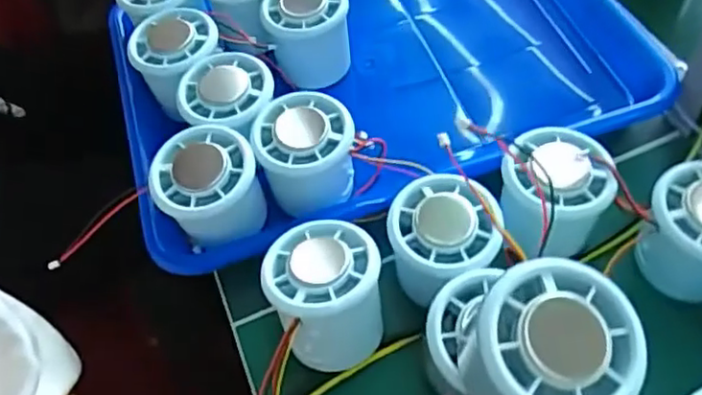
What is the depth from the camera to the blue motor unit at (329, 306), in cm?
32.7
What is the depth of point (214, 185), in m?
0.341
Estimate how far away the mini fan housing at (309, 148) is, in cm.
38.0
